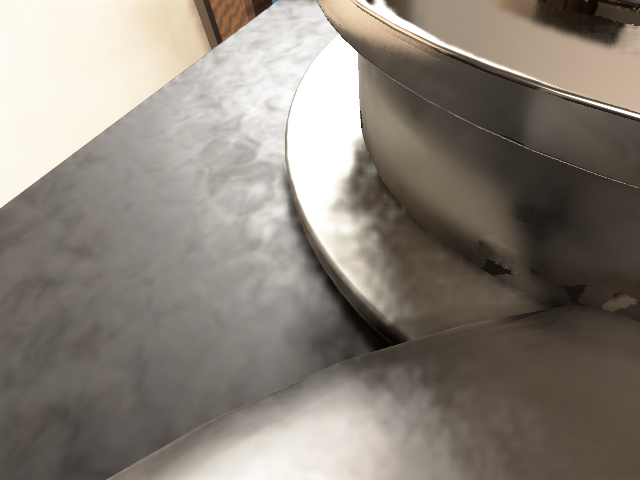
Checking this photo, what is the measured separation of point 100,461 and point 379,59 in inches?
18.51

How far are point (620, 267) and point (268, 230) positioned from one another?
39.9cm

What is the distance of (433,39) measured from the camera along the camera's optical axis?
0.738ft

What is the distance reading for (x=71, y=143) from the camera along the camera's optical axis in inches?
55.66

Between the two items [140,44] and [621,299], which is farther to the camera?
[140,44]

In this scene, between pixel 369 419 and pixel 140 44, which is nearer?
pixel 369 419

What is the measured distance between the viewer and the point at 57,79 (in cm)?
129.2

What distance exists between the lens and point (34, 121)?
1.284m

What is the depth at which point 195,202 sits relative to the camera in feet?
1.932

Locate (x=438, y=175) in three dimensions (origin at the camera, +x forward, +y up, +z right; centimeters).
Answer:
(36.9, 6.4, 11.8)

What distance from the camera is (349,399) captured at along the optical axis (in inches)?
10.07

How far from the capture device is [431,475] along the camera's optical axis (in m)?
0.207

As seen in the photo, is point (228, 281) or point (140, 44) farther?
point (140, 44)

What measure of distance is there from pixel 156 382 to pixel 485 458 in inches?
14.08

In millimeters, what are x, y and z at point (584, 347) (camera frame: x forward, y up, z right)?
(305, -88, 217)

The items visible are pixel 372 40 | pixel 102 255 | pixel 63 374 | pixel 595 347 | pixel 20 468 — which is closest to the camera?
pixel 372 40

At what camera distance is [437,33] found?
0.749 feet

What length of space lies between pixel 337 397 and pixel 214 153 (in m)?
0.513

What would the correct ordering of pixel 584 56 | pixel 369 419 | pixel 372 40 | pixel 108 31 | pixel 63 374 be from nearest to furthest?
1. pixel 584 56
2. pixel 369 419
3. pixel 372 40
4. pixel 63 374
5. pixel 108 31

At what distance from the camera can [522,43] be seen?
212mm

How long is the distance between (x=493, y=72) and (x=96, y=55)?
1.594m

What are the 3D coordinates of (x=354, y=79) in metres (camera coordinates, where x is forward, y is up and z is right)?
(0.645, 0.279, 0.060)

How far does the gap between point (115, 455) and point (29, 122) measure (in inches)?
52.64
